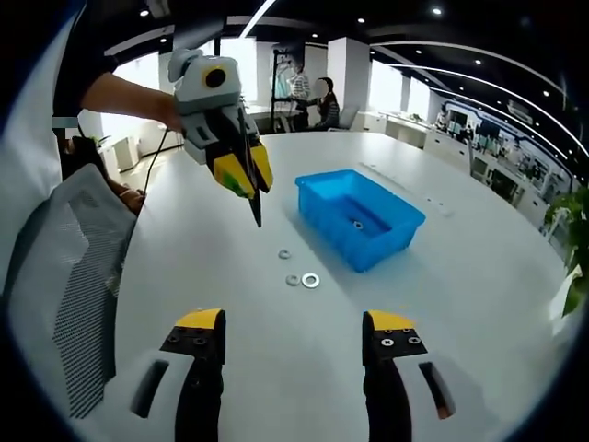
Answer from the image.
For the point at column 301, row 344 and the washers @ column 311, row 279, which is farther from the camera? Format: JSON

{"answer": "washers @ column 311, row 279"}

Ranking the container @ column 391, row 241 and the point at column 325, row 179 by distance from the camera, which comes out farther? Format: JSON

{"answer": "point at column 325, row 179"}

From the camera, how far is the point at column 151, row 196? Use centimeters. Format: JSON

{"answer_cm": 35.5}

